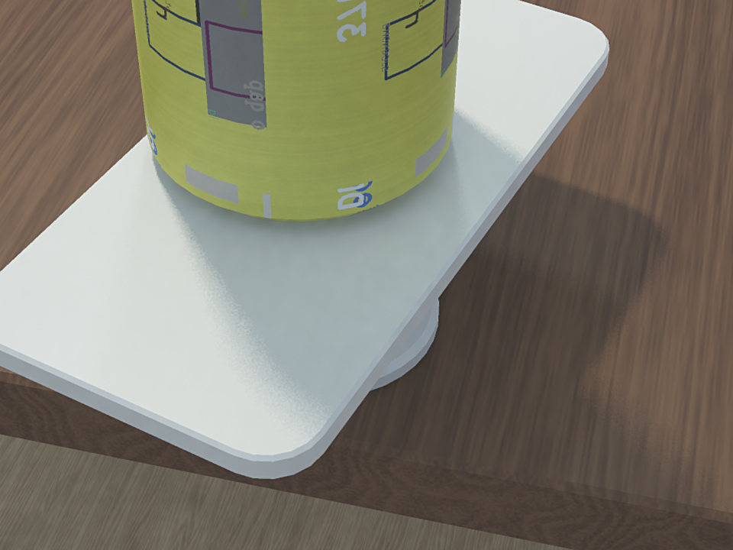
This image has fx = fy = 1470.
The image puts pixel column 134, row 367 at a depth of 0.341 m.
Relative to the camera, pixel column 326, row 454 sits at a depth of 0.409 m.
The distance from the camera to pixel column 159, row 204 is 0.383 m.
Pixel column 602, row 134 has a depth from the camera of 0.503 m.
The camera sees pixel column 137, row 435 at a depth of 0.423 m.
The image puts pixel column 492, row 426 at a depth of 0.408 m.
